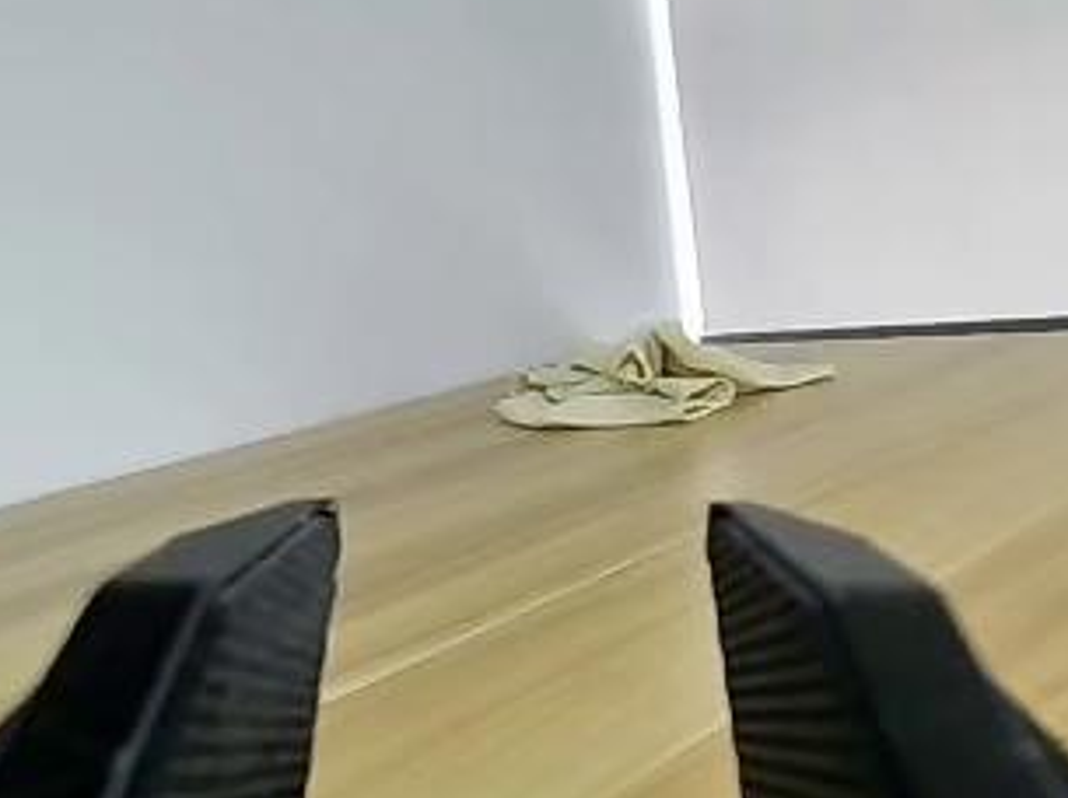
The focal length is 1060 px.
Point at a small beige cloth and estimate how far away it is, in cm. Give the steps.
Location: (653, 379)
Edge pixels: (523, 376), (831, 376)
Size in the image = 831 - 523 = 308 px
Physical size ≈ 23.4 cm
Distance = focal length * physical size / size in the image = 1060 * 23.4 / 308 = 80.5 cm
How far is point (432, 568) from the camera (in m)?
0.480
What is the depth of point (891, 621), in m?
0.070
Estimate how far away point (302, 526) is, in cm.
8.8
